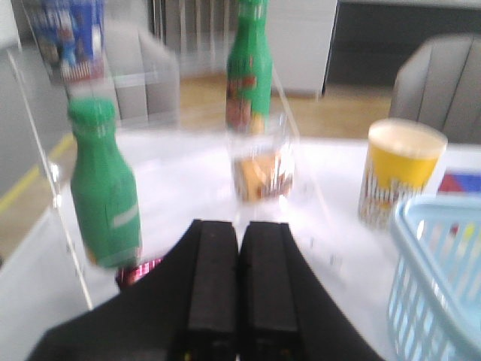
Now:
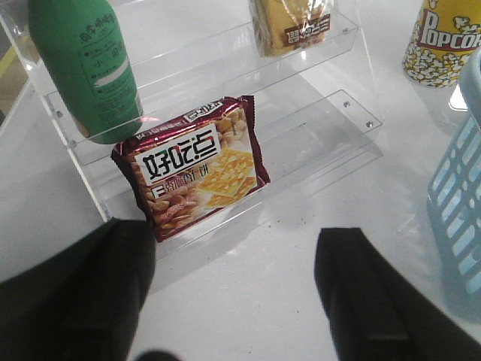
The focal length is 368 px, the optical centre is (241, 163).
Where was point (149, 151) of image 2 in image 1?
hidden
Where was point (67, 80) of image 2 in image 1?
[91, 220]
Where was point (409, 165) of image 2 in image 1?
[369, 298]
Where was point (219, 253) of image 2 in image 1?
out of view
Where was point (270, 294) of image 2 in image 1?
out of view
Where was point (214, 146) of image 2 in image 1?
hidden
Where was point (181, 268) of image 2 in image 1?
out of view
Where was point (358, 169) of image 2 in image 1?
hidden
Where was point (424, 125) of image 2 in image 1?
[379, 262]
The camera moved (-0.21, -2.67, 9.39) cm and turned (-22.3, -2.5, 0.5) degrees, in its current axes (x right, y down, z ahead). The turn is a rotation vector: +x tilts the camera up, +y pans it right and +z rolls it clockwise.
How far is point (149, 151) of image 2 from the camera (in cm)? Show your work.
In image 1: hidden, so can't triangulate
Depth ≈ 32.6 cm
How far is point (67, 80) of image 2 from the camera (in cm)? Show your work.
In image 1: (91, 220)
Lens distortion: small
With the camera's turn undone = (91, 220) rotated by (22.3, 2.5, -0.5) degrees = (107, 76)
Disparity in x = 107 − 67 = 40 px
Pixels from centre = 107 − 241 = -134 px
Depth = (focal length × move right − pixels from centre × move ahead) / disparity = (368 × (-0.21) − (-134) × 9.39) / 40 = (-77.28 − (-1258.26)) / 40 = 1180.98 / 40 = 29.5 cm
